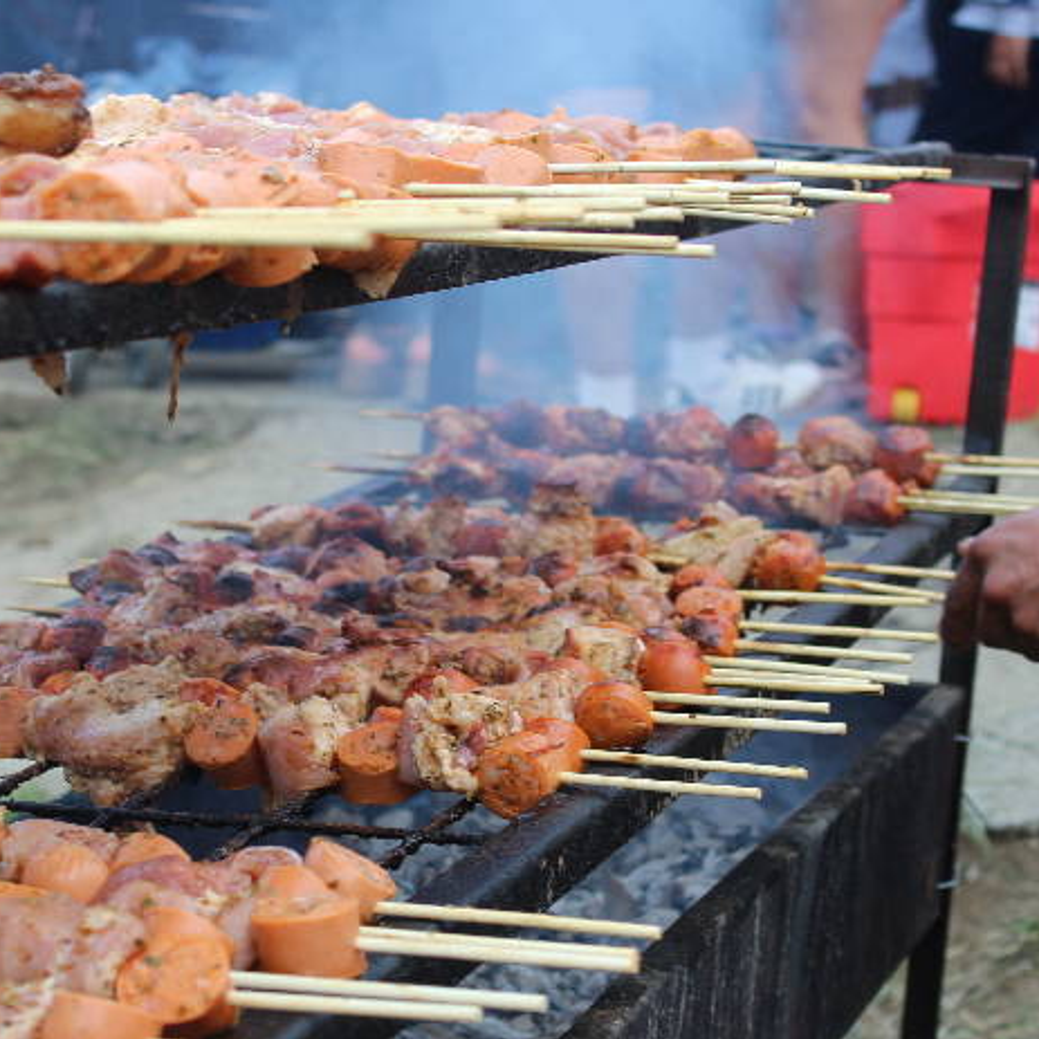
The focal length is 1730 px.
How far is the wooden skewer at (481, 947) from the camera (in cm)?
190.9
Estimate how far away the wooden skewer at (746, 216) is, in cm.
262.5
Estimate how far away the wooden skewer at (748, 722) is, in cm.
266.4
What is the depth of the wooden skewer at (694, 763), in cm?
249.2
